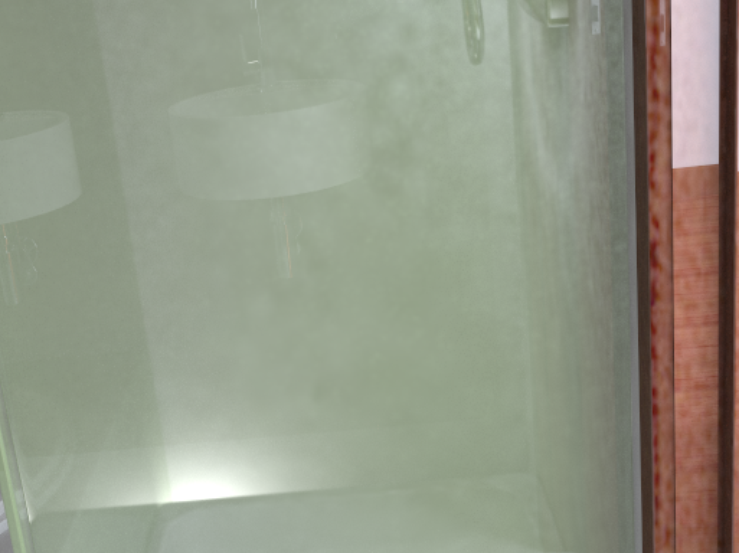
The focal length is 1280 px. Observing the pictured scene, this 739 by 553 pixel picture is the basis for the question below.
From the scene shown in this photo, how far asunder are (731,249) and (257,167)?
50 centimetres

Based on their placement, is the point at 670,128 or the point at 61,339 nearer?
the point at 670,128

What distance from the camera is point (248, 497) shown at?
1.52 meters

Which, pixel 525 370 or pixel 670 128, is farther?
pixel 525 370

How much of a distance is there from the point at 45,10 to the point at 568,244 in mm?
620

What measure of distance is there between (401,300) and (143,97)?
364 millimetres

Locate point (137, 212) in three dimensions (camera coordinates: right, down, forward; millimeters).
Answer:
(-258, -72, 1413)

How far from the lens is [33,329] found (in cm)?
145

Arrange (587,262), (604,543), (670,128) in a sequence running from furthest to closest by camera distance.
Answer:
(604,543), (587,262), (670,128)

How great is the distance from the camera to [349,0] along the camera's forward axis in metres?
1.35

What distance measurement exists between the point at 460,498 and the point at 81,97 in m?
0.64

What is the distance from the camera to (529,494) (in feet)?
5.01

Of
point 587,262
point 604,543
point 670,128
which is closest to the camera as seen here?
point 670,128

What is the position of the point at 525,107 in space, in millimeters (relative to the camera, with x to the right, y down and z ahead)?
(164, -179, 1393)

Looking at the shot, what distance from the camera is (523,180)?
1.42 metres

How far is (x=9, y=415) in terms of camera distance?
1.48 m

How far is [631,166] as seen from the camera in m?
1.40

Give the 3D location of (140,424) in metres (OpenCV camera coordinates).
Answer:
(-0.27, 0.17, 1.49)

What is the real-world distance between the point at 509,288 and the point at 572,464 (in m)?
0.23

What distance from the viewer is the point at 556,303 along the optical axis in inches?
57.5

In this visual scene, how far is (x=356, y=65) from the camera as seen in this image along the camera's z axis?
137 centimetres

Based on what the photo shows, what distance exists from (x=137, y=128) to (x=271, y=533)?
0.51 meters
